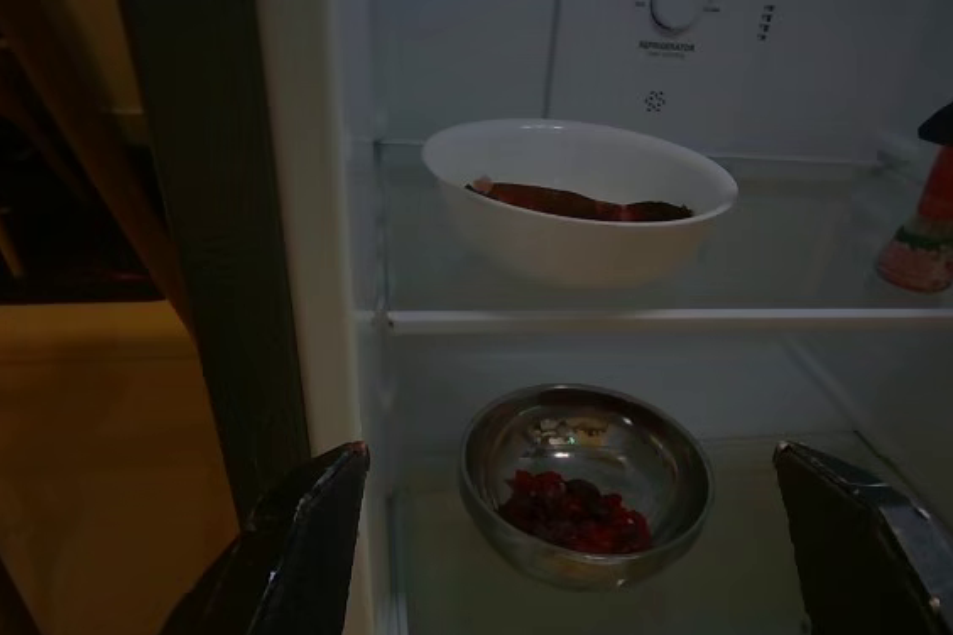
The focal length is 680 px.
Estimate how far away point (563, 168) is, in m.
0.387
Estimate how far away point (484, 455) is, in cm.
47.3
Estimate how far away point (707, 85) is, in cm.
50.7
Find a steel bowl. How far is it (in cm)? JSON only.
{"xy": [597, 436], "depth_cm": 50.8}
